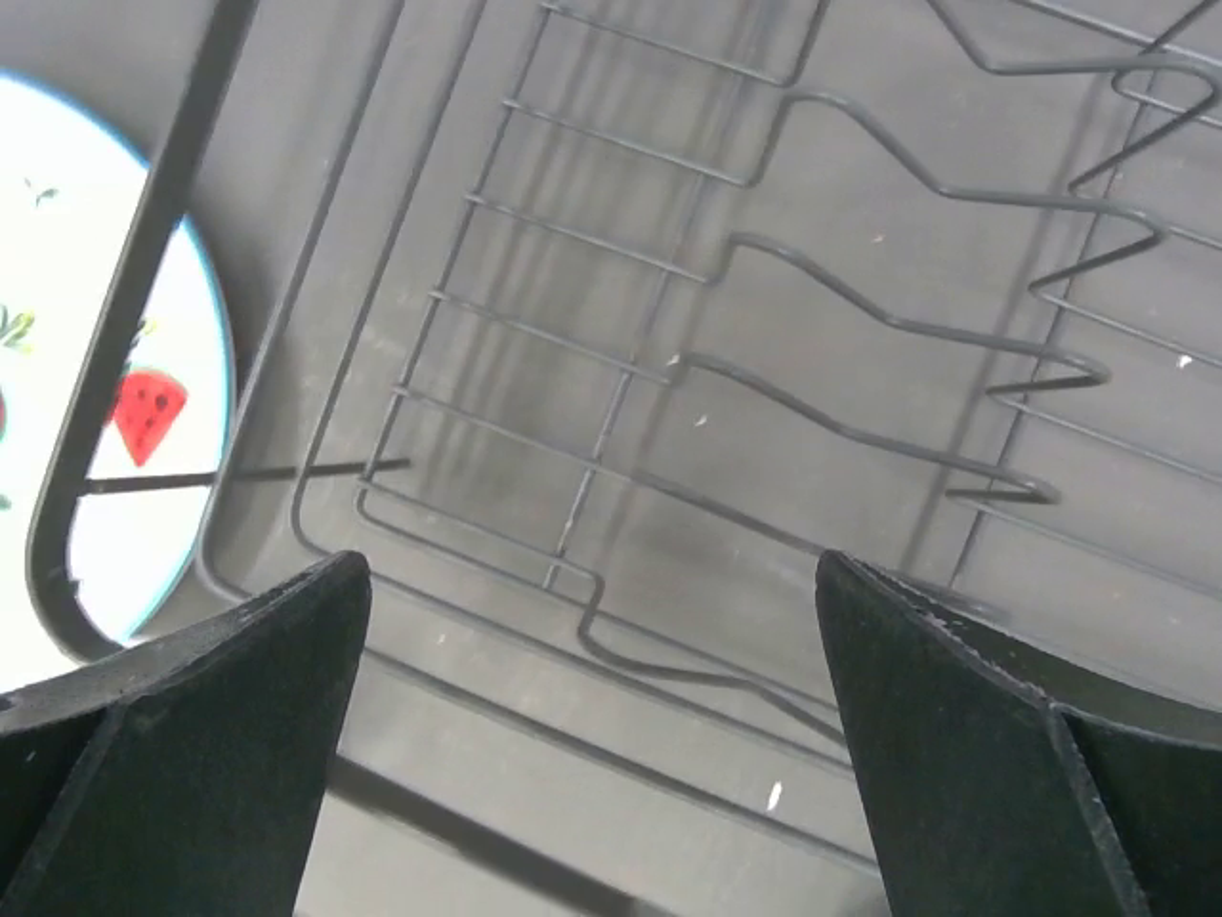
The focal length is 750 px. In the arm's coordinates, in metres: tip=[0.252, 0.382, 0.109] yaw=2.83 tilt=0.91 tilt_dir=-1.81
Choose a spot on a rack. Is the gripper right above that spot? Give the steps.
Rack: at (990, 488)
Where the gripper would land: (619, 536)
Gap right in the image: about 0.115 m
Gap up in the image: about 0.017 m
Image right, in the arm's axes = (cos(yaw), sin(yaw)) = (cos(2.83), sin(2.83)) = (-0.952, 0.307)
Image up, in the arm's axes = (-sin(yaw), cos(yaw)) = (-0.307, -0.952)
Move = gap right * image right + gap up * image up = 0.115 * (-0.952, 0.307) + 0.017 * (-0.307, -0.952) = (-0.115, 0.019) m
New position = tip + move = (0.252, 0.382) + (-0.115, 0.019) = (0.137, 0.401) m
Distance to move = sqrt((-0.115)^2 + 0.019^2) = 0.117 m
Lined up (within 0.02 m)? 0.117 >= 0.02, so no
